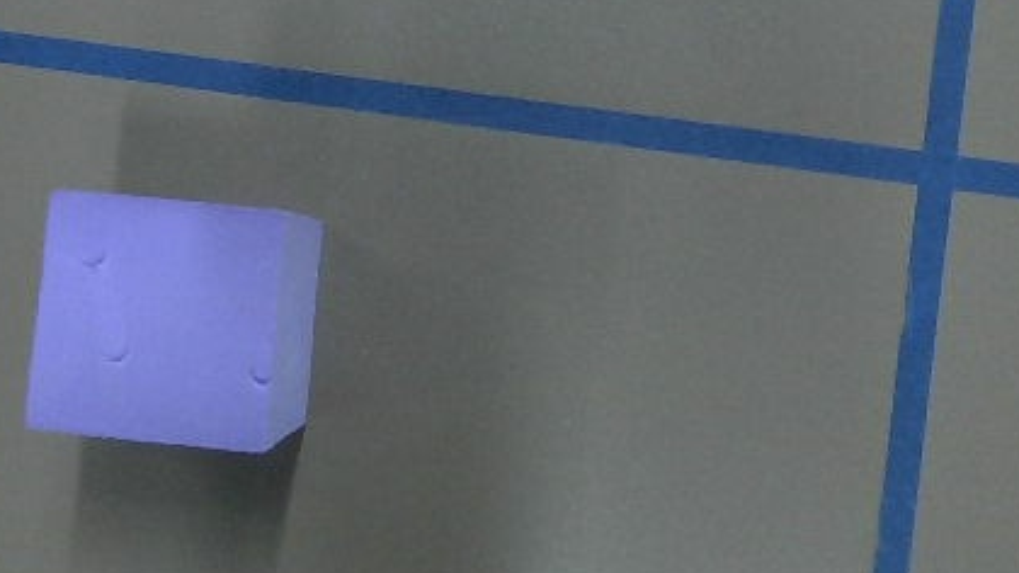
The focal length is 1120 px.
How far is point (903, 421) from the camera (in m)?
0.333
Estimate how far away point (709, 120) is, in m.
0.341
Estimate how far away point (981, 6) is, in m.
0.339
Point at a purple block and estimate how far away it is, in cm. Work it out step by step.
Pixel: (175, 307)
Opposite edges: (163, 441), (187, 202)
Span in pixels = √((187 − 163)² + (441 − 202)²) = 240 px
True span ≈ 6.1 cm
Depth = focal length × true span / span in pixels = 1120 × 6.1 / 240 = 28.5 cm
